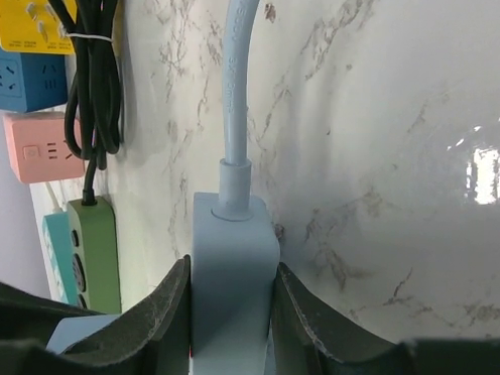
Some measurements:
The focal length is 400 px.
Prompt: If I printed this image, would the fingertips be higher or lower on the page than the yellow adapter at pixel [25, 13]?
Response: lower

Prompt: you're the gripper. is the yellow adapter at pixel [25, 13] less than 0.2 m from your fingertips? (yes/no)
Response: no

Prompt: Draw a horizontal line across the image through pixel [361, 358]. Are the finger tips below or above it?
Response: above

